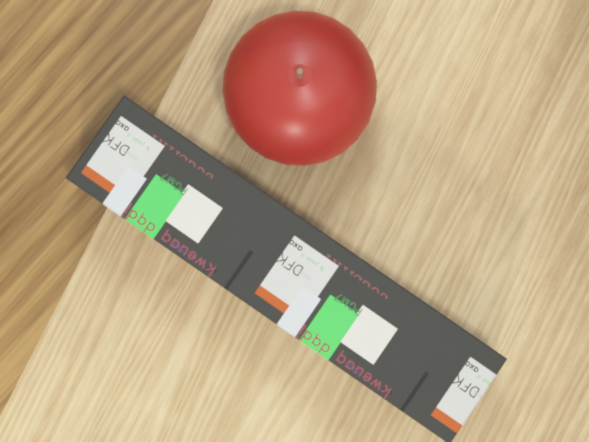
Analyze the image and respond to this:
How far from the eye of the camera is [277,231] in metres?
0.603

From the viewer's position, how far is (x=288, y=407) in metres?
0.636

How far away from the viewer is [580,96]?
64.6 cm

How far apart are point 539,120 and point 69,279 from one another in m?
0.230

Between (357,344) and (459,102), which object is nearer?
(357,344)

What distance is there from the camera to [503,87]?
0.646m

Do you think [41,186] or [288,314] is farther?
[41,186]

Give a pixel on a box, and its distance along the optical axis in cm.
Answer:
(286, 269), 60.2 cm

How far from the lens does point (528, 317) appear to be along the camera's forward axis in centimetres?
63.8

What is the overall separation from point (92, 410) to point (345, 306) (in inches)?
5.13

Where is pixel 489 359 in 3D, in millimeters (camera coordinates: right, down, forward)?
(84, 60, 598)

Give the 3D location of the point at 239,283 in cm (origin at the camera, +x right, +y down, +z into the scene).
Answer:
(-2.4, 2.7, 60.1)

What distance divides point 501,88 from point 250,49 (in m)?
0.128

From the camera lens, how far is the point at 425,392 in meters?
0.597

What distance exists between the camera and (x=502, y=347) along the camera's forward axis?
63.7 centimetres

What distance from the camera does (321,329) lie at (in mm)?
600

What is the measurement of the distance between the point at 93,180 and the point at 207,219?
52mm
